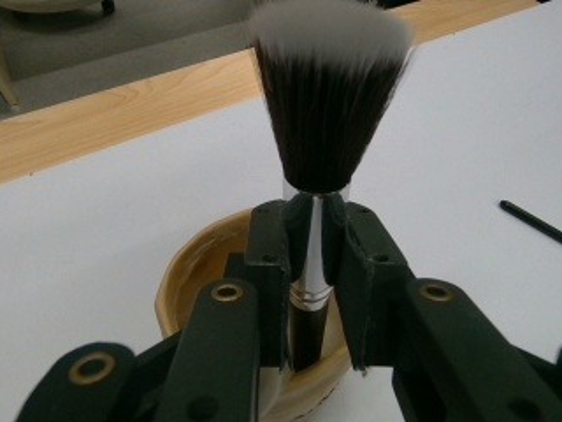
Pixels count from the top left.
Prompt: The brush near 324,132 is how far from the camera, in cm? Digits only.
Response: 7.1

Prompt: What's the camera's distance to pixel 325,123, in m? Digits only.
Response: 0.070

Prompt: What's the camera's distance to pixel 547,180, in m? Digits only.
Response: 0.274

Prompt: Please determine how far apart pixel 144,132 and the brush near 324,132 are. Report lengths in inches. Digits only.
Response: 10.7

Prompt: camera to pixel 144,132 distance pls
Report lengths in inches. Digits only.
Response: 12.2

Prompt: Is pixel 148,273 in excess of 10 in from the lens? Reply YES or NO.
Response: NO

